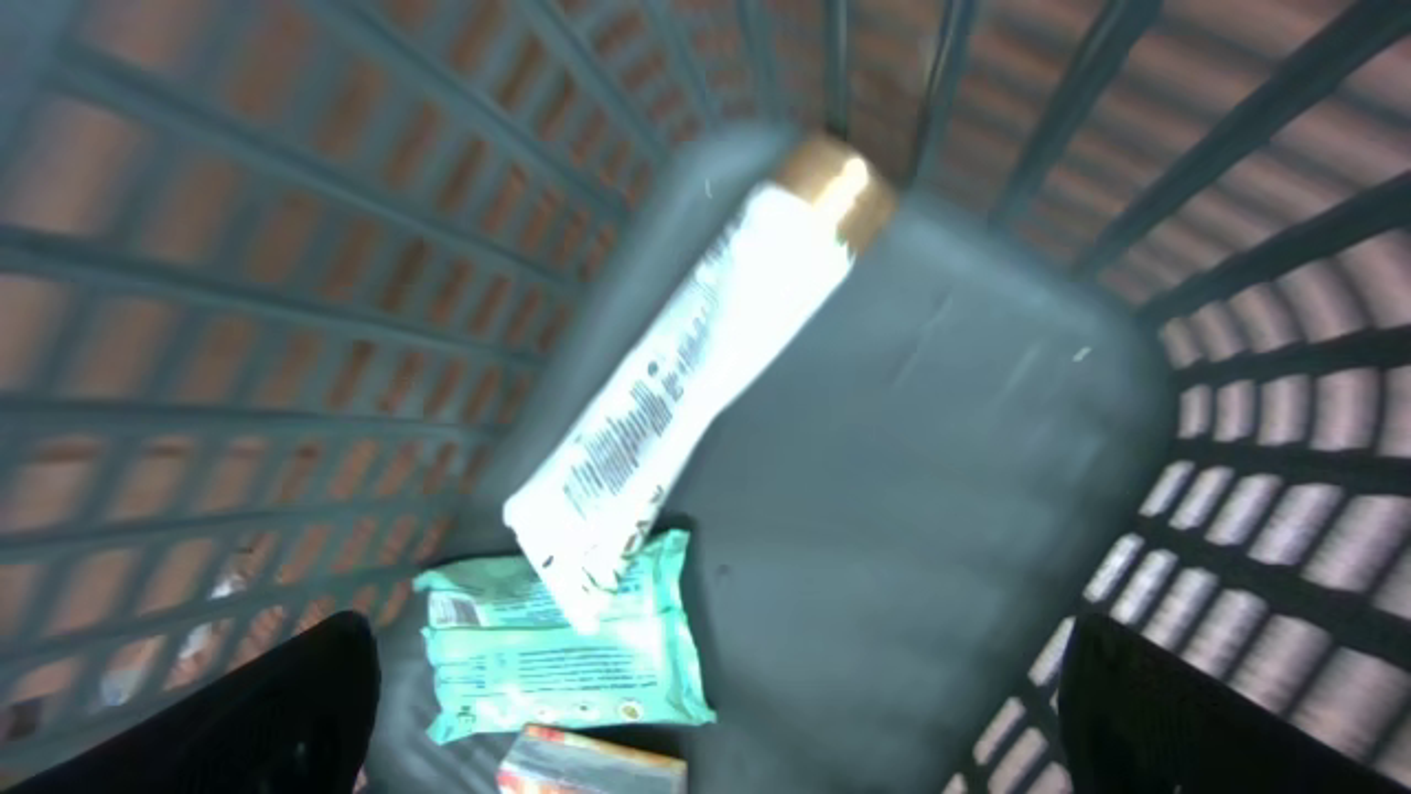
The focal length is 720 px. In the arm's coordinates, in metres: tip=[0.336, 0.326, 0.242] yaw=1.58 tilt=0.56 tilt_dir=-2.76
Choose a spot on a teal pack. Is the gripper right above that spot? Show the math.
Teal pack: pixel (525, 671)
Going straight down, the gripper lands at: (819, 513)
Offset right in the picture: about -0.125 m
Offset up in the picture: about -0.069 m
Picture right, in the arm's axes = (cos(yaw), sin(yaw)) = (cos(1.58), sin(1.58)) = (-0.009, 1.000)
Picture up, in the arm's axes = (-sin(yaw), cos(yaw)) = (-1.000, -0.009)
Move = offset right * picture right + offset up * picture up = -0.125 * (-0.009, 1.000) + (-0.069) * (-1.000, -0.009) = (0.070, -0.124) m
New position = tip + move = (0.336, 0.326) + (0.070, -0.124) = (0.406, 0.202) m
Distance to move = sqrt(0.070^2 + (-0.124)^2) = 0.142 m
Lined up (within 0.02 m)? 0.142 >= 0.02, so no
